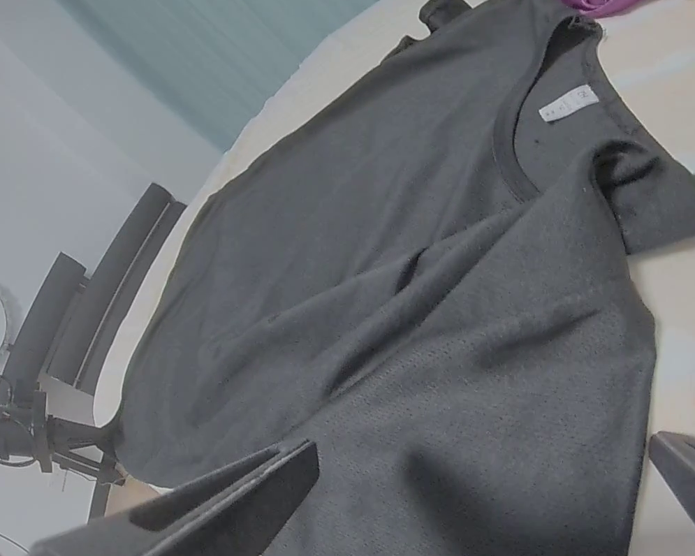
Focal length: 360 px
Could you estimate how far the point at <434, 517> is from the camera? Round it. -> Estimated at 10 centimeters.
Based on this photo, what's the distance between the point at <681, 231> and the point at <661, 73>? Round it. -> Somewhere around 11 centimeters.
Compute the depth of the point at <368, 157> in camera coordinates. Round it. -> About 28 centimeters from the camera.
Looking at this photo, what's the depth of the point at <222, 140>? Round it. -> Looks like 250 centimeters.
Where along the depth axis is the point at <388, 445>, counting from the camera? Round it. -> 13 centimeters or so.
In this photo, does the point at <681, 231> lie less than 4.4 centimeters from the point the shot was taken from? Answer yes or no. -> no
